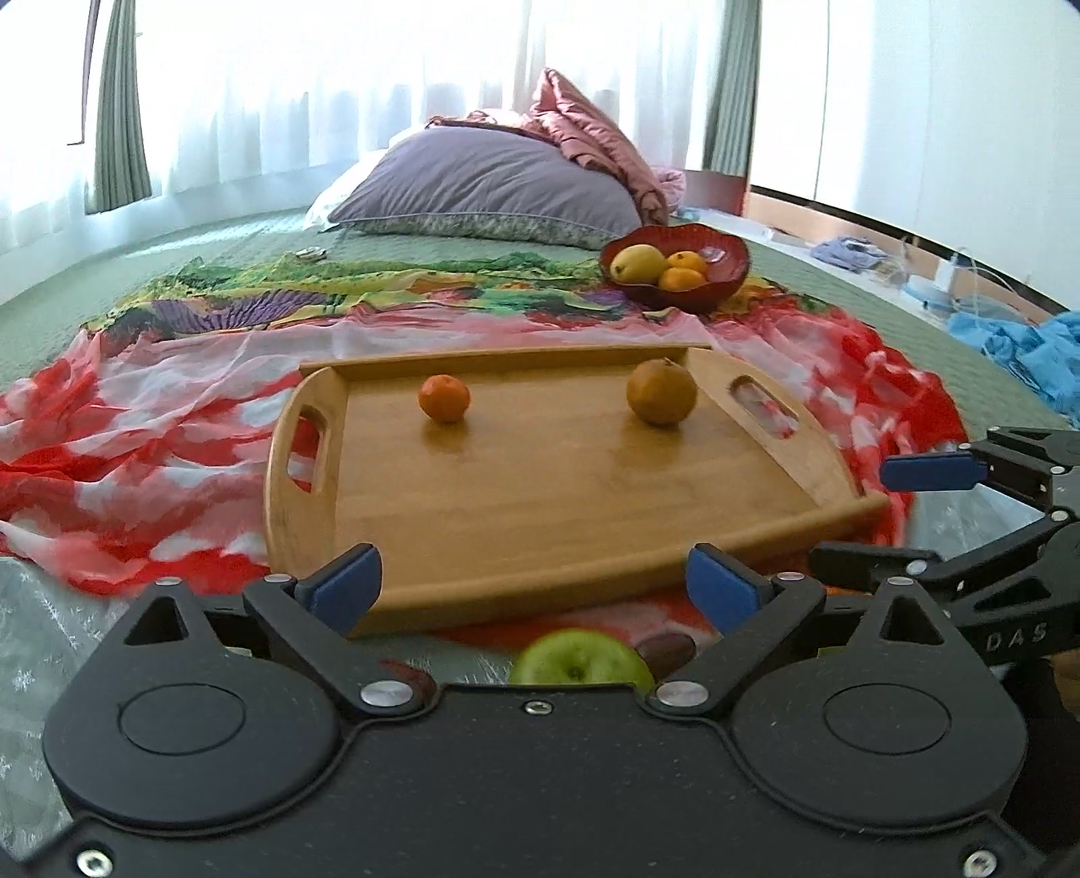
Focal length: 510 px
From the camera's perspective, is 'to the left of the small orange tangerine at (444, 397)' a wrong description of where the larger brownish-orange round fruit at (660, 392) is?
Yes

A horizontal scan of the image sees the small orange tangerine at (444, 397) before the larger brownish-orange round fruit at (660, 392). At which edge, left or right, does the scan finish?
Right

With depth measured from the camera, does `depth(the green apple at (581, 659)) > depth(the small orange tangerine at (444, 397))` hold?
No

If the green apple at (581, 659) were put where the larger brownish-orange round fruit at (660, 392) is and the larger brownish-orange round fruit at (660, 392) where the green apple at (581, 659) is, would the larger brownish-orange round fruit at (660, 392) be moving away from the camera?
No

